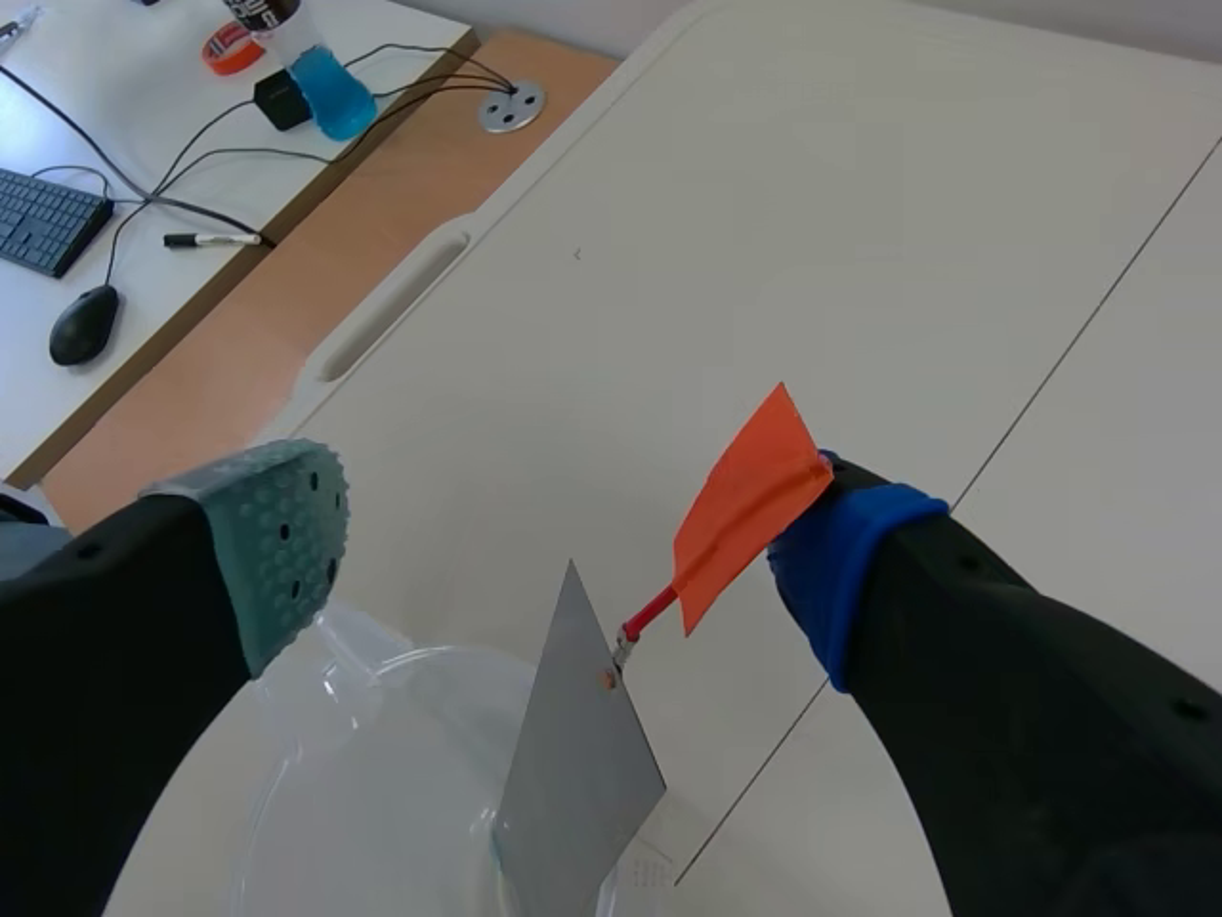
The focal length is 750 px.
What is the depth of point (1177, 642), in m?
0.217
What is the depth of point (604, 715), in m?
0.133
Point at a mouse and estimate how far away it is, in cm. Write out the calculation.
Pixel: (83, 329)
Opposite edges: (53, 361), (119, 294)
Apparent size = sqrt((119 - 53)**2 + (361 - 294)**2) = 94 px
Actual size ~ 9.7 cm
Depth = focal length * actual size / apparent size = 750 * 9.7 / 94 = 77.4 cm
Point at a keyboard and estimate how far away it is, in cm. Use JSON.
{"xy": [48, 220], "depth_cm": 92.2}
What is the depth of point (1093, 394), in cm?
25.7
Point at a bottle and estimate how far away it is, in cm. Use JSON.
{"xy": [316, 67], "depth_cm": 79.8}
